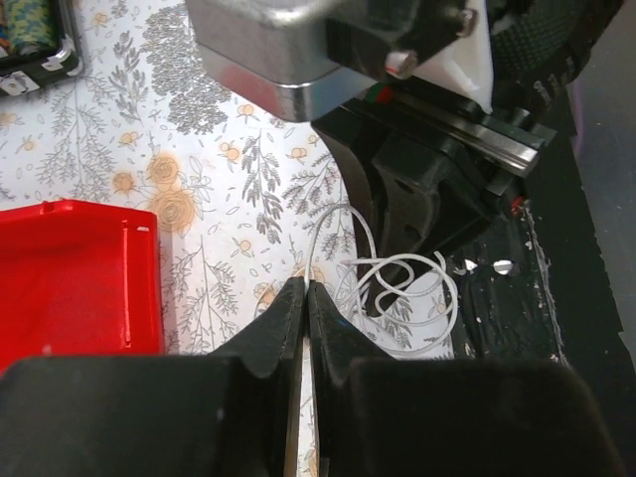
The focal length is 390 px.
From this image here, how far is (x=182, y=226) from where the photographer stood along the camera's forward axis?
0.354 m

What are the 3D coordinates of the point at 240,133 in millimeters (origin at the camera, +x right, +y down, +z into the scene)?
(-66, -103, 371)

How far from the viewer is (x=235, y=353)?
7.8cm

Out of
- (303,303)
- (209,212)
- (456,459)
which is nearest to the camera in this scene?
(456,459)

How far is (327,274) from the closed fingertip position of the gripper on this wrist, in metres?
0.192

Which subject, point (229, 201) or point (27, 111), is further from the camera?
point (27, 111)

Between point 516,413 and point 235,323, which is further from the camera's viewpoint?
point 235,323

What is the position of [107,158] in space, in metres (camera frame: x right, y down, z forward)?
(-0.194, -0.080, 0.371)

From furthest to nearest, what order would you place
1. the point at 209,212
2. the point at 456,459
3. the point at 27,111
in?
the point at 27,111, the point at 209,212, the point at 456,459

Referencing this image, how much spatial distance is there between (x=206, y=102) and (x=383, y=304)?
0.282 meters

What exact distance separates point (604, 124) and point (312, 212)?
0.288 m

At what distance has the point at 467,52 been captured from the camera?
9.5cm

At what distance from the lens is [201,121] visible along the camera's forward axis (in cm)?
37.6

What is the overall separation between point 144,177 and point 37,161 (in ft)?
0.360

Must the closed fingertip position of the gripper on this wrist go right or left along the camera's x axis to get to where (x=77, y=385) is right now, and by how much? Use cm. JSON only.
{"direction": "left", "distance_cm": 1.8}

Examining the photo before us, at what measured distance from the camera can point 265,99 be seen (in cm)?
8.9

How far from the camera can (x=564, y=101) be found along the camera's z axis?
36.6 cm

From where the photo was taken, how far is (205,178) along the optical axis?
36.3cm

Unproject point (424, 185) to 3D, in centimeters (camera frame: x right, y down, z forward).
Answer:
(3.4, -1.7, 11.4)

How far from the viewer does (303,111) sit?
0.085 meters

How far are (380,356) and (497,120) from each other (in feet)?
0.249

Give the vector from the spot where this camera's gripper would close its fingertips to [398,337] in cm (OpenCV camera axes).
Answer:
(7.6, 6.2, 17.7)

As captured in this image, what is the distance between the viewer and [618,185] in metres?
0.349

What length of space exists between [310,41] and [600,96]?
1.380 feet

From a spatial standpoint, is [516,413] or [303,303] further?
[303,303]

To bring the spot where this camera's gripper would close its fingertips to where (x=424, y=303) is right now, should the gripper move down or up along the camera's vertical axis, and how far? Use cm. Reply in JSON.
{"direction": "down", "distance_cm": 3.4}

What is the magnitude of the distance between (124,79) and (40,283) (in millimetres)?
212
